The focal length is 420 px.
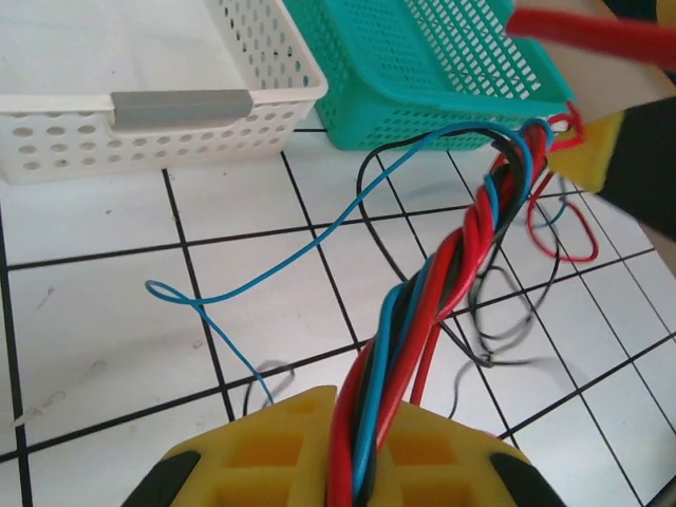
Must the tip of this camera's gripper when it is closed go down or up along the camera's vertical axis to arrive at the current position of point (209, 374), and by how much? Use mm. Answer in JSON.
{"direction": "down", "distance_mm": 38}

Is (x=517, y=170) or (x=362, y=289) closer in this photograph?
(x=517, y=170)

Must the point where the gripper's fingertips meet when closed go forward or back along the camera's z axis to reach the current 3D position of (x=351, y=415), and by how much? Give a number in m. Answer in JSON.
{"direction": "back", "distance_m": 0.033}

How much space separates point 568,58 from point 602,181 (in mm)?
633

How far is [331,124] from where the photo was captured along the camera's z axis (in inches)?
14.64

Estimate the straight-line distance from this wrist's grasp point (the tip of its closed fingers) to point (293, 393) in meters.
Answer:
0.185

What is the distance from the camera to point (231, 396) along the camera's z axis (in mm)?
252

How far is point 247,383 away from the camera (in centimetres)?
26.0

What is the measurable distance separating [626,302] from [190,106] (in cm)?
49.6

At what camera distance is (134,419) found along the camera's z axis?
22.6 cm

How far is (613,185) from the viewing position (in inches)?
6.62

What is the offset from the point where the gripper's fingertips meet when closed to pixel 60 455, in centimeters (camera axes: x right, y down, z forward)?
(-13.9, 6.6, 11.3)

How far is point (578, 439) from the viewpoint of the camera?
13.71 inches

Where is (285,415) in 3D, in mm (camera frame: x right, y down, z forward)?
(-9, 29, 77)

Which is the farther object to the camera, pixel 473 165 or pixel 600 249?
pixel 600 249

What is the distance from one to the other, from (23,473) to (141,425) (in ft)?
0.172

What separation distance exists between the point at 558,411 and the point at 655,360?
17.8 cm

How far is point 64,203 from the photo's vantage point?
264 millimetres

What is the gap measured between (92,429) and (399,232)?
26.6 cm

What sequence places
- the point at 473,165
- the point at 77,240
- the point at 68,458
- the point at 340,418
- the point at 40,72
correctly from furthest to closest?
the point at 473,165, the point at 40,72, the point at 77,240, the point at 68,458, the point at 340,418

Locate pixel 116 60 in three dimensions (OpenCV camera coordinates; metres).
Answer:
(-0.174, -0.155, 0.328)

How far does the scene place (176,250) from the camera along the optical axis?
280mm

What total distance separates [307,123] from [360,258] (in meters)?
0.142

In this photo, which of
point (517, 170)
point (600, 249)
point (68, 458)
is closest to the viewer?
point (517, 170)

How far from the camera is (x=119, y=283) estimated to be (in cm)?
25.6

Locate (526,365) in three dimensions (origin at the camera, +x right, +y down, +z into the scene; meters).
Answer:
(0.166, 0.096, 0.363)

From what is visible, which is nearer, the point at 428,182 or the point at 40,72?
the point at 40,72
